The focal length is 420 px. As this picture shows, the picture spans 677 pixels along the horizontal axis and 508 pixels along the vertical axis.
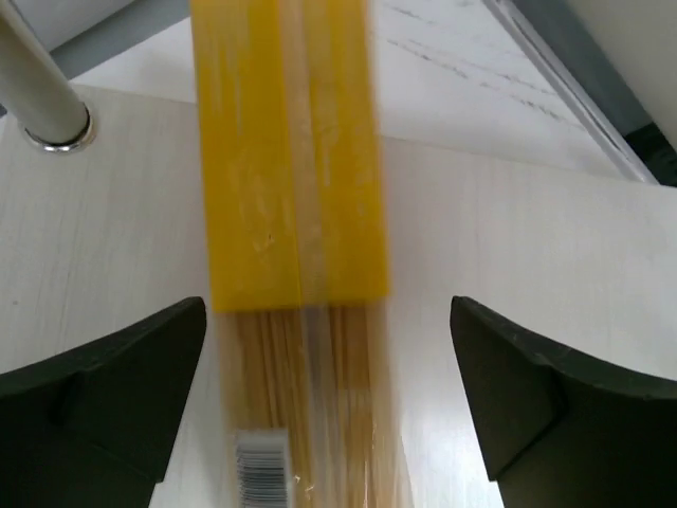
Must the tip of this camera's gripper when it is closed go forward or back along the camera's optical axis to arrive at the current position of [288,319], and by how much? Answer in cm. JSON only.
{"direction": "forward", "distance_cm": 2.9}

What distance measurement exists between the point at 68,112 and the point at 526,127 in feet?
0.971

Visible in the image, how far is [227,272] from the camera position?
0.185m

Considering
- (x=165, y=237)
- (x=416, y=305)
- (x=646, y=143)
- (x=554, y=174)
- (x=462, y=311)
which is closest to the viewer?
(x=462, y=311)

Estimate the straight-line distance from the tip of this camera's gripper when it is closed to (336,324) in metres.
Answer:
0.037

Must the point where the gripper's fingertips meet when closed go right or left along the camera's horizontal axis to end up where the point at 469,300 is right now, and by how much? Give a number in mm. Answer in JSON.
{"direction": "right", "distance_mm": 48}

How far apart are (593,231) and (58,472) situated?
0.301m

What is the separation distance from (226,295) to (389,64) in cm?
21.5

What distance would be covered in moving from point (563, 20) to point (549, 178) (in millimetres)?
215

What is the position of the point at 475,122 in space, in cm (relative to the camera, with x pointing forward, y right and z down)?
(30.3, 9.9, -10.1)

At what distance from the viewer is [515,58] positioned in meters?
0.335

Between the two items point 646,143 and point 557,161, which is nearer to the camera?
point 557,161

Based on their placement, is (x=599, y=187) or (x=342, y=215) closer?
(x=342, y=215)

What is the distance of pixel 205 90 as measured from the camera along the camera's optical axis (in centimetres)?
19.0

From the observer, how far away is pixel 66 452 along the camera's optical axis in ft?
0.251

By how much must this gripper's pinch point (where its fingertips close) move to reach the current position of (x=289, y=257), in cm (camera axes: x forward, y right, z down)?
(3.6, -1.7, -1.7)

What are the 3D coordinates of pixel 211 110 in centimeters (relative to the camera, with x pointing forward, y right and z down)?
(18.9, -6.0, -6.9)

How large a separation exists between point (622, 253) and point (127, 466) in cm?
30.4

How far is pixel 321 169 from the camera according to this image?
0.639 feet

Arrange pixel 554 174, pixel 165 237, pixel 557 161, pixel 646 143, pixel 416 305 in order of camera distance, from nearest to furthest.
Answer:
pixel 165 237, pixel 416 305, pixel 554 174, pixel 557 161, pixel 646 143

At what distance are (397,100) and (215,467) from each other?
25.2cm

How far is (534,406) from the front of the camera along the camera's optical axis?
0.086 meters

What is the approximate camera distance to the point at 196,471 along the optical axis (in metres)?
0.185

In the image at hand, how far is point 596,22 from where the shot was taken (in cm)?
38.2

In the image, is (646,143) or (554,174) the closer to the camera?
(554,174)

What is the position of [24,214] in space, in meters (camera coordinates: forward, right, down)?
(0.188, -0.146, -0.021)

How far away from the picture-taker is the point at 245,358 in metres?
0.178
